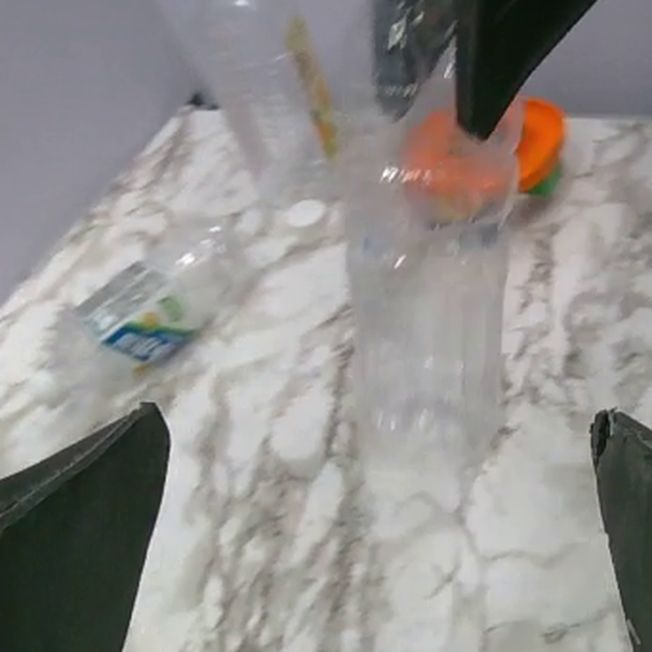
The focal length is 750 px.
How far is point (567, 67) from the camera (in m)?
0.739
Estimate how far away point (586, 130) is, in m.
0.702
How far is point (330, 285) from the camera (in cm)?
63.6
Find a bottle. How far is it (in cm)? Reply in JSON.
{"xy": [250, 44], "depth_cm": 59.9}
